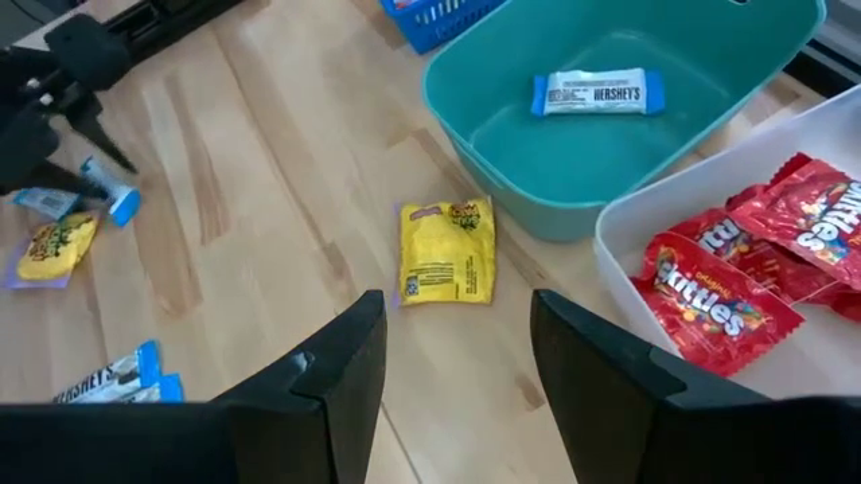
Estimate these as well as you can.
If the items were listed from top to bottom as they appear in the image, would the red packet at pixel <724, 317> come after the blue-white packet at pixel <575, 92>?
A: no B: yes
B
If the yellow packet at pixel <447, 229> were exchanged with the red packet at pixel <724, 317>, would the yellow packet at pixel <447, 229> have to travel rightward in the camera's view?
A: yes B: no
A
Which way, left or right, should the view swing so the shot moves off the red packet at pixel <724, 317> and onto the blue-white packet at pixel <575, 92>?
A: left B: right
A
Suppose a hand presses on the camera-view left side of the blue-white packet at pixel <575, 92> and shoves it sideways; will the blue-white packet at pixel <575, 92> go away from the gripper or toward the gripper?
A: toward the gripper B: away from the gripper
B
